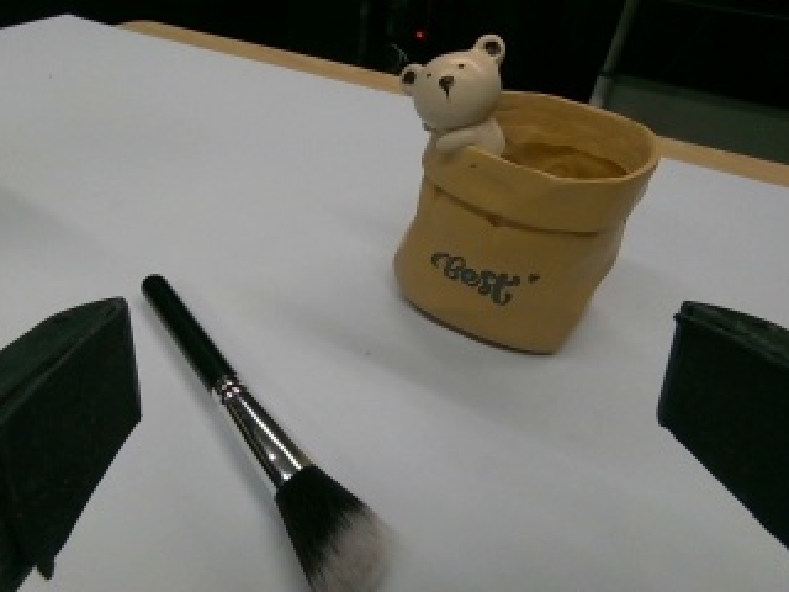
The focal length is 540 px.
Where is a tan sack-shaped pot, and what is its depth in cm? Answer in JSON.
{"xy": [516, 233], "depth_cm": 17.5}
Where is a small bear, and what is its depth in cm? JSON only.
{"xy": [457, 85], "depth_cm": 16.3}
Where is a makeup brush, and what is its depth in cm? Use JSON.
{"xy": [240, 413], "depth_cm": 17.3}
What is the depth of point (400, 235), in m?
0.273
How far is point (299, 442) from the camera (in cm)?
17.7
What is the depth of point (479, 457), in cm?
17.4
